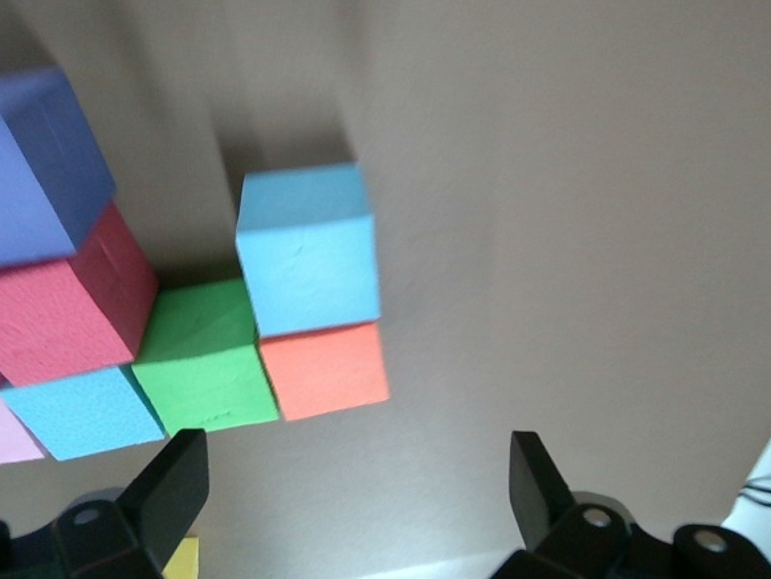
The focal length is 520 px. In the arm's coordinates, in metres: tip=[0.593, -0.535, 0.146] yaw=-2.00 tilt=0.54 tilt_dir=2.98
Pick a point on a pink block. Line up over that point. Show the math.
Pink block: pixel (66, 317)
Where the gripper would land: (335, 286)
Gap right in the picture ~ -0.120 m
Gap up in the picture ~ 0.000 m
Picture right, in the arm's axes = (cos(yaw), sin(yaw)) = (cos(-2.00), sin(-2.00)) = (-0.416, -0.909)
Picture up, in the arm's axes = (-sin(yaw), cos(yaw)) = (0.909, -0.416)
Move = gap right * picture right + gap up * picture up = -0.120 * (-0.416, -0.909) + 0.000 * (0.909, -0.416) = (0.050, 0.109) m
Target = tip + move = (0.593, -0.535) + (0.050, 0.109) = (0.643, -0.426) m
Distance to move = sqrt(0.050**2 + 0.109**2) = 0.120 m
Already lined up (within 0.02 m)? 0.120 >= 0.02, so no
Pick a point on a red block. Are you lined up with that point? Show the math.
Red block: pixel (329, 370)
Where the gripper would land: (335, 286)
Gap right in the picture ~ -0.008 m
Gap up in the picture ~ -0.057 m
Picture right, in the arm's axes = (cos(yaw), sin(yaw)) = (cos(-2.00), sin(-2.00)) = (-0.416, -0.909)
Picture up, in the arm's axes = (-sin(yaw), cos(yaw)) = (0.909, -0.416)
Move = gap right * picture right + gap up * picture up = -0.008 * (-0.416, -0.909) + (-0.057) * (0.909, -0.416) = (-0.048, 0.031) m
Target = tip + move = (0.593, -0.535) + (-0.048, 0.031) = (0.545, -0.504) m
Distance to move = sqrt((-0.048)**2 + 0.031**2) = 0.057 m
Lined up (within 0.02 m)? 0.057 >= 0.02, so no
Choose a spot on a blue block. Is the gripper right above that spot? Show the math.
Blue block: pixel (37, 180)
Where the gripper would land: (335, 286)
Gap right in the picture ~ -0.108 m
Gap up in the picture ~ 0.064 m
Picture right, in the arm's axes = (cos(yaw), sin(yaw)) = (cos(-2.00), sin(-2.00)) = (-0.416, -0.909)
Picture up, in the arm's axes = (-sin(yaw), cos(yaw)) = (0.909, -0.416)
Move = gap right * picture right + gap up * picture up = -0.108 * (-0.416, -0.909) + 0.064 * (0.909, -0.416) = (0.103, 0.072) m
Target = tip + move = (0.593, -0.535) + (0.103, 0.072) = (0.696, -0.463) m
Distance to move = sqrt(0.103**2 + 0.072**2) = 0.126 m
Lined up (within 0.02 m)? 0.126 >= 0.02, so no
